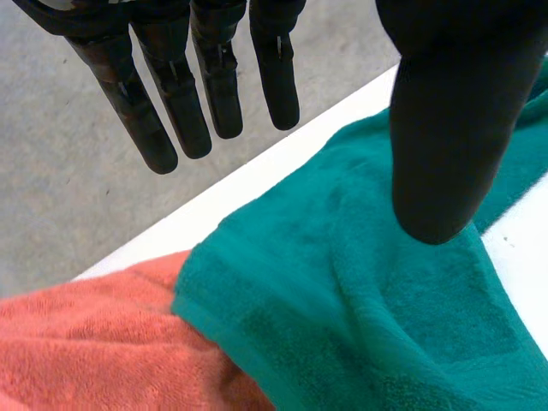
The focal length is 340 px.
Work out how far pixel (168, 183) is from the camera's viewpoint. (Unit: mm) 674
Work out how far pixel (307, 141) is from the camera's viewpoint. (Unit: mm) 658
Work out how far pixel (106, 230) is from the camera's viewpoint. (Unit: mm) 636
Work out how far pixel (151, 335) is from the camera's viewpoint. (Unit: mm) 223
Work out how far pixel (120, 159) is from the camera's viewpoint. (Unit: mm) 625
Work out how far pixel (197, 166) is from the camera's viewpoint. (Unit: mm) 694
